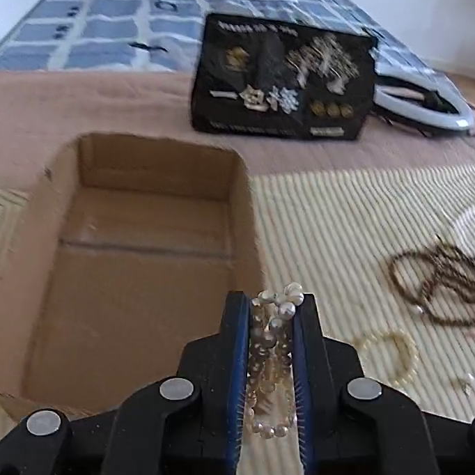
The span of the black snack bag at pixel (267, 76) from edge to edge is 147 mm.
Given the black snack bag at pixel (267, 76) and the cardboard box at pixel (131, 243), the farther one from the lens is the black snack bag.
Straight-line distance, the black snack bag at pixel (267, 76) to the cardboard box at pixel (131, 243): 271 mm.
